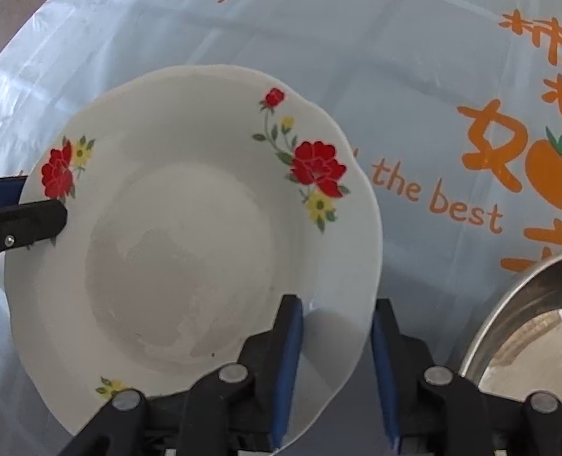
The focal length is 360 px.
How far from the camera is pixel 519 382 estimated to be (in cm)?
11.9

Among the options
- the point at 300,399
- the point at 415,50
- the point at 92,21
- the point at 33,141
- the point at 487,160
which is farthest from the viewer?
the point at 92,21

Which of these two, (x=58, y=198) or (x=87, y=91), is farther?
(x=87, y=91)

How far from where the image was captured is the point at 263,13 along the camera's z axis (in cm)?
22.3

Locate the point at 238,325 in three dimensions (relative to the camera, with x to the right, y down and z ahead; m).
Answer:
(-0.019, 0.042, 0.148)

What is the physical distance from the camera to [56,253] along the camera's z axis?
15.5cm

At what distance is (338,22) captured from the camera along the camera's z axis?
0.212 metres

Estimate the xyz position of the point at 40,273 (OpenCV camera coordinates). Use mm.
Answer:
(-124, 23, 149)

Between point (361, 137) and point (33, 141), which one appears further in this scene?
point (33, 141)

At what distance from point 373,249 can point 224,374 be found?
6.4 cm

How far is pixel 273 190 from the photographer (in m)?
0.150

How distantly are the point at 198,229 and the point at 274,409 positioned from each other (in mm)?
104

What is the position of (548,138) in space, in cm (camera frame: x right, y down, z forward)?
(16.2, -5.5, 16.6)

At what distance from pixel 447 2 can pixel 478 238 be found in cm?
19.1

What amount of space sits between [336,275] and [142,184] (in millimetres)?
110

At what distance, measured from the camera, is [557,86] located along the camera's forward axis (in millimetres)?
176

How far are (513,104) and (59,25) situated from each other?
1.354 ft

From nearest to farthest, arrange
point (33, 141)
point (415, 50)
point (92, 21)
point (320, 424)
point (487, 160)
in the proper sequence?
point (320, 424), point (487, 160), point (415, 50), point (33, 141), point (92, 21)

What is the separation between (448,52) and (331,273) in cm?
17.4

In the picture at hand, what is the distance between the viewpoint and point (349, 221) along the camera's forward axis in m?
0.124

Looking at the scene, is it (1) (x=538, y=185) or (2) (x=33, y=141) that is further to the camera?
(2) (x=33, y=141)

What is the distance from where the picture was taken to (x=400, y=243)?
0.161m

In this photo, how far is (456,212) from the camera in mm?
162
